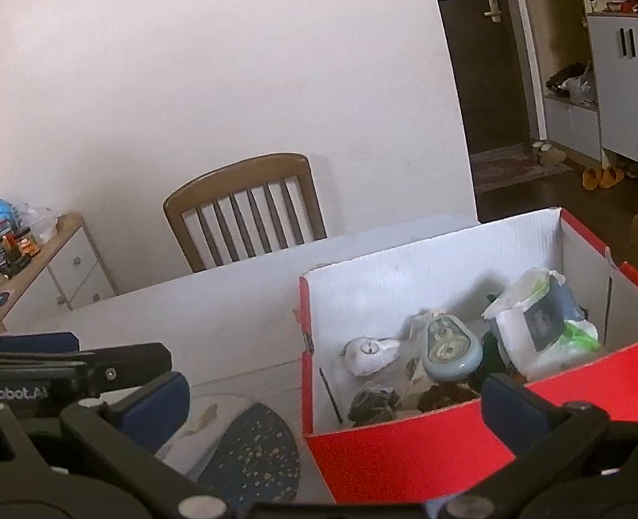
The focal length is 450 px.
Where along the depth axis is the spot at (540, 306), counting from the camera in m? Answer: Looks like 0.32 m.
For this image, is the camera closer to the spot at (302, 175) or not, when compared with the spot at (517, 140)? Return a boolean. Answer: True
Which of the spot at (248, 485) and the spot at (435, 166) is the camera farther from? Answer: The spot at (435, 166) is further.
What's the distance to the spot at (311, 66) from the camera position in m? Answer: 1.26 m or so.
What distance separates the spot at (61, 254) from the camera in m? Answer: It's about 1.20 m away.
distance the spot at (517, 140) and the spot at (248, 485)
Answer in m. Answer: Best guess: 3.19 m.
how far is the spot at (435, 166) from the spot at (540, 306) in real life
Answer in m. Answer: I'd say 1.19 m.
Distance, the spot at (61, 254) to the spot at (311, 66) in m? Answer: It's about 0.92 m.
